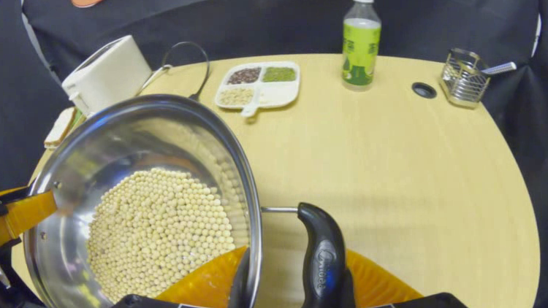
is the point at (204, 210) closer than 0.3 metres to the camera Yes
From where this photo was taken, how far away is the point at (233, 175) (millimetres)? Approx. 156 millimetres
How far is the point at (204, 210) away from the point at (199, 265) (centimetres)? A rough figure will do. Approx. 6 centimetres
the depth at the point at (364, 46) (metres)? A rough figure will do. Approx. 0.33 metres
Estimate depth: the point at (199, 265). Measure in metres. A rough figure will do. Approx. 0.16 metres
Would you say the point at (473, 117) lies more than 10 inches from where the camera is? Yes
